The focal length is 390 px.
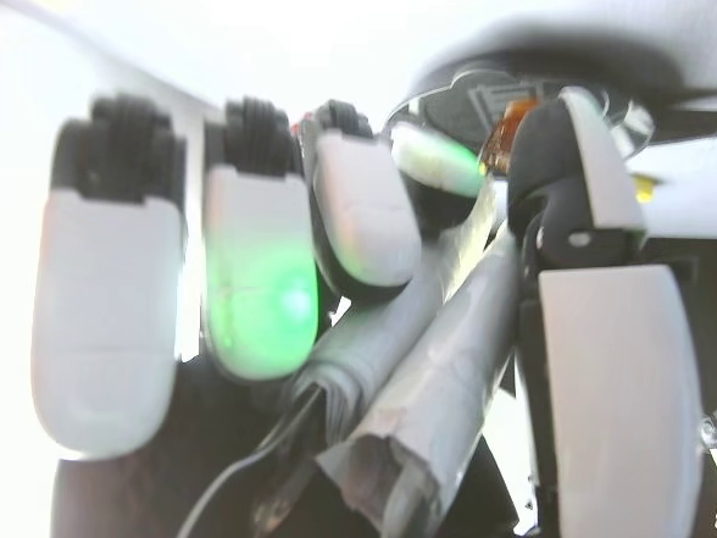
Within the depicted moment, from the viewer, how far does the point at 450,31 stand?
169 millimetres

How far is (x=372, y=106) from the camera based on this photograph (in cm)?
24.7

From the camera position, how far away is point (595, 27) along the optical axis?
153 mm

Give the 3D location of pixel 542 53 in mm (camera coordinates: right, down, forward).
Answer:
(83, -98, 174)

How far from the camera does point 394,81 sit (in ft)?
0.707

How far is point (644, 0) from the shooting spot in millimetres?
135

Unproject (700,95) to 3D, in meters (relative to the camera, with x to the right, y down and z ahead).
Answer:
(0.171, -0.087, 0.183)

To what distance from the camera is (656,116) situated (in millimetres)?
206

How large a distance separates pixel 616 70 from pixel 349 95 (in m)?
0.141

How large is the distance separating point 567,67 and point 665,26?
1.62 inches

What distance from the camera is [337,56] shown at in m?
0.201

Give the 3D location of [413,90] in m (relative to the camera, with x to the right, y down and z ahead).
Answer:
(0.031, -0.100, 0.220)

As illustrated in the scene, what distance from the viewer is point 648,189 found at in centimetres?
32.1

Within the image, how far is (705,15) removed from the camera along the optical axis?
0.136 m
